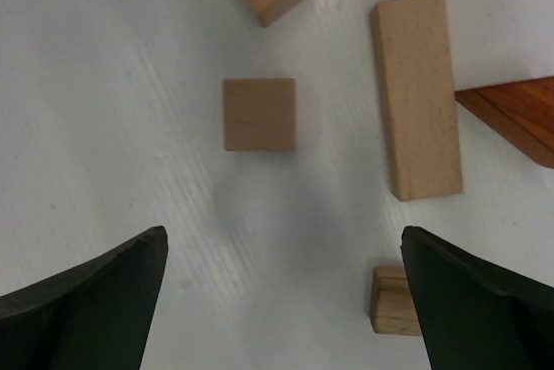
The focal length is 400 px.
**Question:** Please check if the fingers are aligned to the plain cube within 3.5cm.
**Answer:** Yes

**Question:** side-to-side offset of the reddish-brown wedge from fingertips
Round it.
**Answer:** 10cm to the right

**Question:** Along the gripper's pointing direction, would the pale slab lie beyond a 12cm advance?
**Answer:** No

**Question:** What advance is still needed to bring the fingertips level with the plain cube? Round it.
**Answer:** 4cm

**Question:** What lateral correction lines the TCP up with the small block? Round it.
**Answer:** 5cm to the right

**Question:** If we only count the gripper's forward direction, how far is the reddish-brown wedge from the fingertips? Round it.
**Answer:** 4cm

